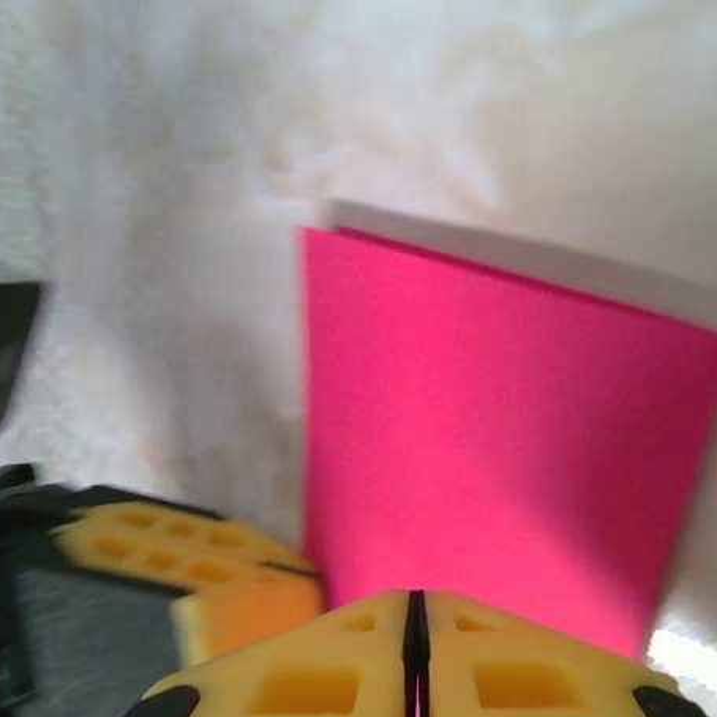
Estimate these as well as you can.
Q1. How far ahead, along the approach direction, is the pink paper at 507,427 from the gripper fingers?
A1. 3.0 cm along the approach axis.

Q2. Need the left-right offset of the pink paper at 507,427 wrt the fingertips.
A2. 1.6 cm to the right or so.

